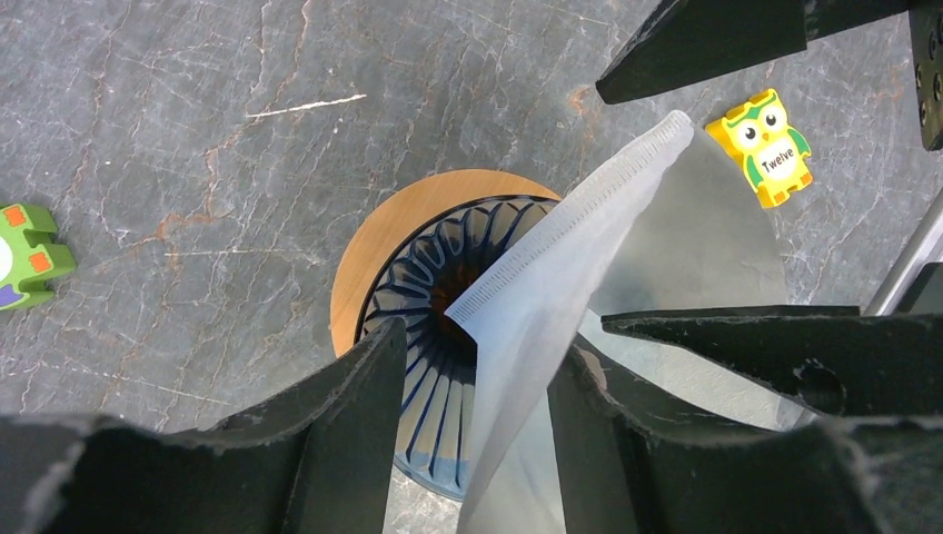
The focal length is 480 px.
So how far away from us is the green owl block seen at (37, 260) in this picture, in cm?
23.6
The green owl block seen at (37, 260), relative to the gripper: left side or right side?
left
